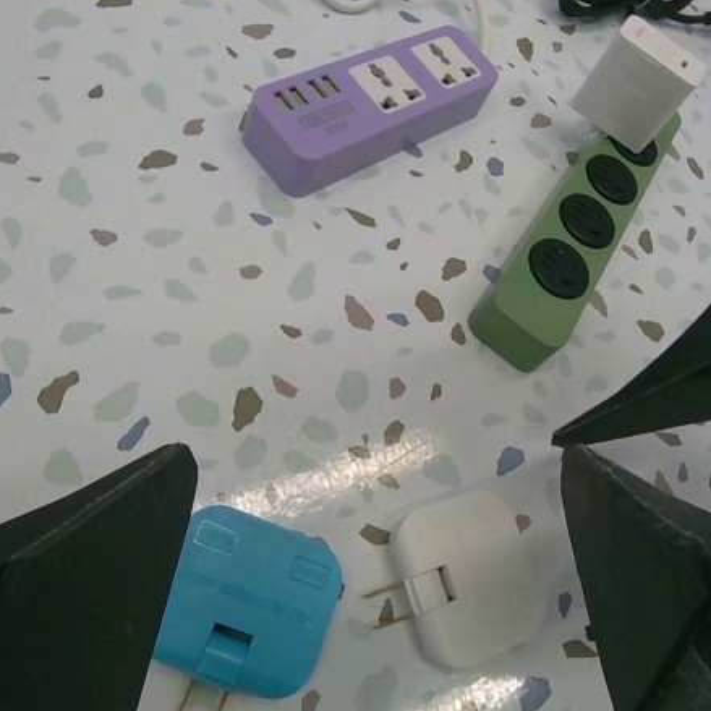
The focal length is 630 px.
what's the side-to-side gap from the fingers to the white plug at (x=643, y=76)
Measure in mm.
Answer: Right: 145 mm.
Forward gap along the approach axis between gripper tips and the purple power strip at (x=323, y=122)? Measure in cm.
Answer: 21.7 cm.
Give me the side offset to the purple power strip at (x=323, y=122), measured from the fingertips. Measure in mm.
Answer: Left: 34 mm.
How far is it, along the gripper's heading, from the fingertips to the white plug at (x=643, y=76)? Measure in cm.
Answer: 27.9 cm.
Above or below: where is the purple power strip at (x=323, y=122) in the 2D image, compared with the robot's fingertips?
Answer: Above.
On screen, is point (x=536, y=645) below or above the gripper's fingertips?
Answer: Below.
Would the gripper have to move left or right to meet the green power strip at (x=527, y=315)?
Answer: Right.
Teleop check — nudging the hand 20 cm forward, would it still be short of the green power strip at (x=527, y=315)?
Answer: No.
